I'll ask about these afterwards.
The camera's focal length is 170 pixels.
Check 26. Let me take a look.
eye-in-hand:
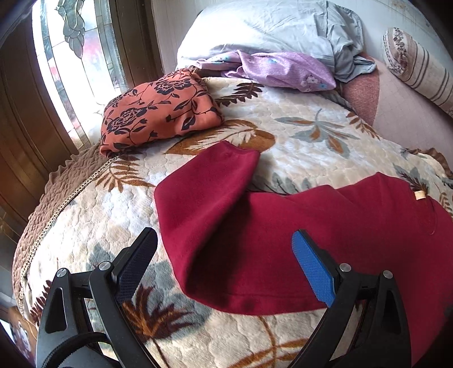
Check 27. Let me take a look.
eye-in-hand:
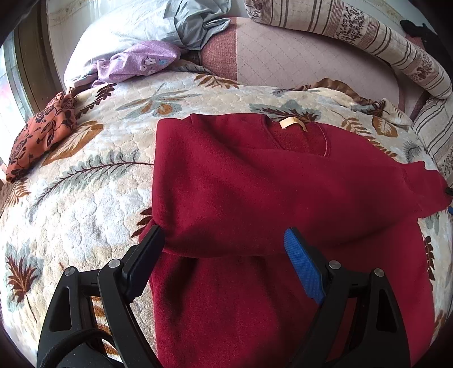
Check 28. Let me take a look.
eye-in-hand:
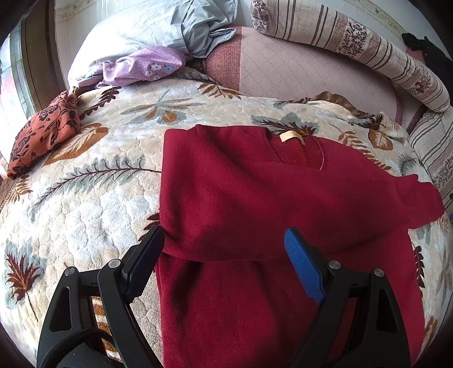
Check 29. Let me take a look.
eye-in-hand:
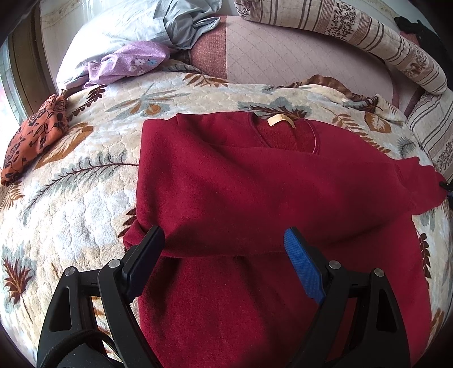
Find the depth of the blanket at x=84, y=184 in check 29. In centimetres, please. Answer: 17.7 centimetres
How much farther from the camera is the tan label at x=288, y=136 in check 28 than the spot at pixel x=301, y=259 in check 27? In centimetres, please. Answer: 18.2 centimetres
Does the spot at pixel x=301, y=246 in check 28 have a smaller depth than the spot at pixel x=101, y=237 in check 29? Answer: yes
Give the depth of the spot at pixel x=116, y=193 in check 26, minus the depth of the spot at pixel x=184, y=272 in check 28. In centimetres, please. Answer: 8.6 centimetres
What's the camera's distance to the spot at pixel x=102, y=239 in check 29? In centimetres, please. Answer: 13.9 centimetres
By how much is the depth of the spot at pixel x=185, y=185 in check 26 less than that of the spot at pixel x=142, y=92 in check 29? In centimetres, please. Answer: 11.9 centimetres
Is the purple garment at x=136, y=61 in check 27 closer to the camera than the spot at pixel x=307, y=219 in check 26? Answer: no
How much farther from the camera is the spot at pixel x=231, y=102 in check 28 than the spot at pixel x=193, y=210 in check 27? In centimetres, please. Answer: 20.1 centimetres
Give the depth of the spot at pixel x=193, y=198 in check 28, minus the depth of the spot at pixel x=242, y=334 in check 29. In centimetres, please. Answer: 8.1 centimetres
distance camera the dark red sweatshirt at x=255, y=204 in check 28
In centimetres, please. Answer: 18.0 centimetres
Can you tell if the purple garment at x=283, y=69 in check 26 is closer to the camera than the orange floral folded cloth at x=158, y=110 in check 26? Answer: no
